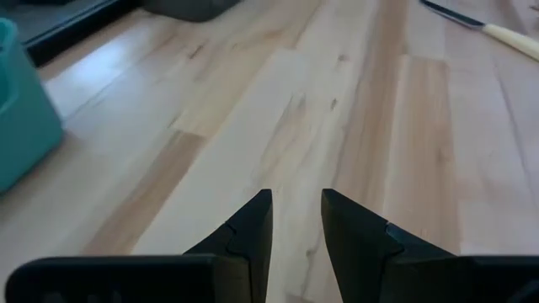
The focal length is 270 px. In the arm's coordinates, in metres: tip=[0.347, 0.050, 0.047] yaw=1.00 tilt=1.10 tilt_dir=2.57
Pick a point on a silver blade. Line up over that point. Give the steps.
Silver blade: pixel (451, 15)
Where the gripper would land: (291, 257)
Offset right in the picture ≈ 0.216 m
Offset up in the picture ≈ 0.298 m
Picture right, in the arm's axes = (cos(yaw), sin(yaw)) = (cos(1.00), sin(1.00)) = (0.540, 0.841)
Picture up, in the arm's axes = (-sin(yaw), cos(yaw)) = (-0.841, 0.540)
Move = offset right * picture right + offset up * picture up = 0.216 * (0.540, 0.841) + 0.298 * (-0.841, 0.540) = (-0.134, 0.343) m
Goal = tip + move = (0.347, 0.050) + (-0.134, 0.343) = (0.213, 0.393) m
Length of the move = sqrt((-0.134)^2 + 0.343^2) = 0.368 m
Already lined up (within 0.02 m)? 0.368 >= 0.02, so no
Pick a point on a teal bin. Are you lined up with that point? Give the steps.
Teal bin: pixel (30, 125)
Where the gripper would land: (291, 257)
Offset right in the picture ≈ -0.169 m
Offset up in the picture ≈ 0.074 m
Picture right, in the arm's axes = (cos(yaw), sin(yaw)) = (cos(1.00), sin(1.00)) = (0.540, 0.841)
Picture up, in the arm's axes = (-sin(yaw), cos(yaw)) = (-0.841, 0.540)
Move = offset right * picture right + offset up * picture up = -0.169 * (0.540, 0.841) + 0.074 * (-0.841, 0.540) = (-0.153, -0.102) m
Goal = tip + move = (0.347, 0.050) + (-0.153, -0.102) = (0.194, -0.052) m
Length of the move = sqrt((-0.153)^2 + (-0.102)^2) = 0.184 m
Lined up (within 0.02 m)? 0.184 >= 0.02, so no
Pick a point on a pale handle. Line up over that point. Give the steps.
Pale handle: pixel (509, 37)
Where the gripper would land: (291, 257)
Offset right in the picture ≈ 0.243 m
Offset up in the picture ≈ 0.226 m
Picture right, in the arm's axes = (cos(yaw), sin(yaw)) = (cos(1.00), sin(1.00)) = (0.540, 0.841)
Picture up, in the arm's axes = (-sin(yaw), cos(yaw)) = (-0.841, 0.540)
Move = offset right * picture right + offset up * picture up = 0.243 * (0.540, 0.841) + 0.226 * (-0.841, 0.540) = (-0.059, 0.326) m
Goal = tip + move = (0.347, 0.050) + (-0.059, 0.326) = (0.288, 0.376) m
Length of the move = sqrt((-0.059)^2 + 0.326^2) = 0.331 m
Already lined up (within 0.02 m)? 0.331 >= 0.02, so no
